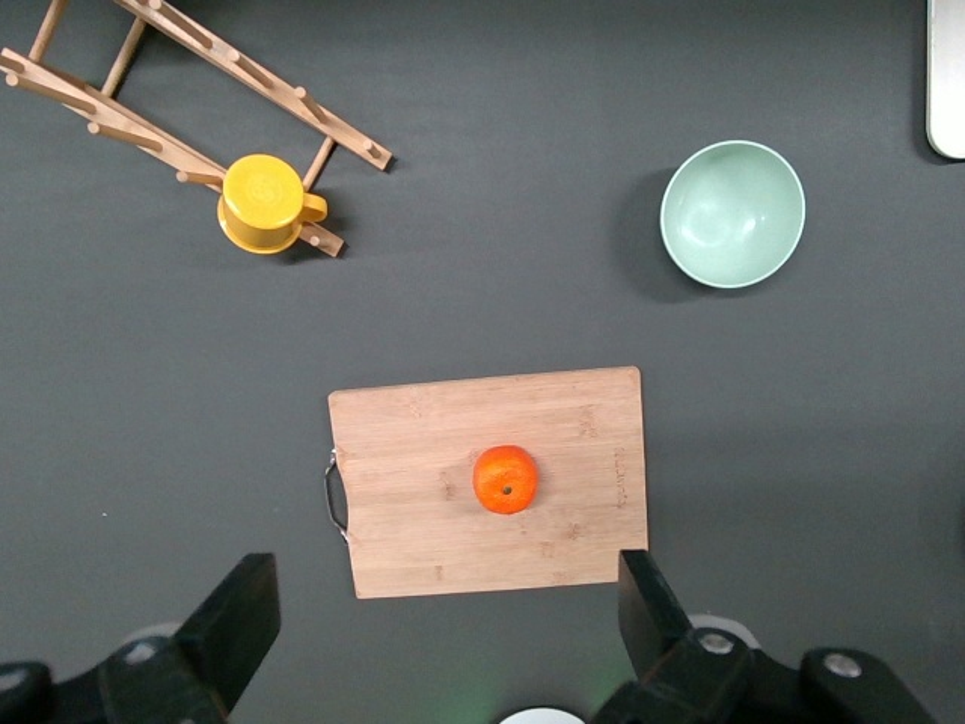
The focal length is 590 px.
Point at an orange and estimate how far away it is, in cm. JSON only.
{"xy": [504, 474], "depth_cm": 57.5}
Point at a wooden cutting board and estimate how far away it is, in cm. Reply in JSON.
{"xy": [410, 441], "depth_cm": 63.0}
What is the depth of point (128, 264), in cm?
61.8
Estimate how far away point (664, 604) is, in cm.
12.0
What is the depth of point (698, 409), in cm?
62.6
